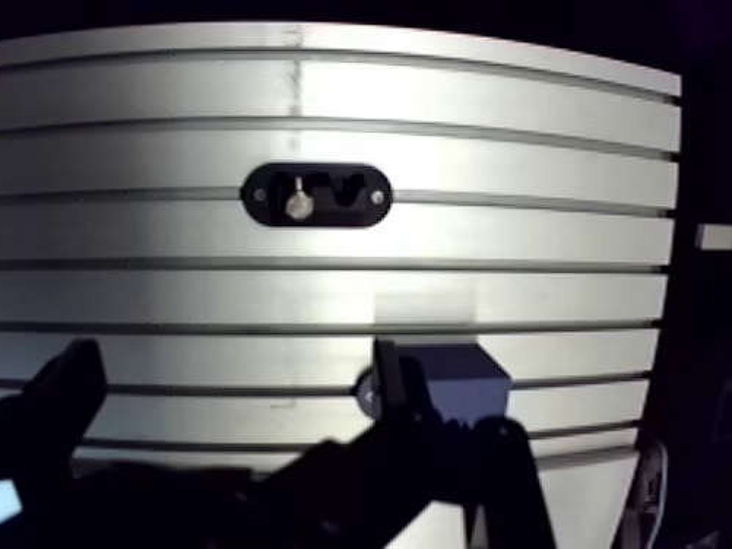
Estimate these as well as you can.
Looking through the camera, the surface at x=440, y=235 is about 41.2 centimetres away.
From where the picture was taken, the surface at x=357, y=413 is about 43.1 centimetres away.
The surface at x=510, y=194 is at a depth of 41.4 centimetres.
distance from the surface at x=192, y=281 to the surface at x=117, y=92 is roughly 14.8 centimetres
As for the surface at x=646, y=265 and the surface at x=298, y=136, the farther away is the surface at x=646, y=265.
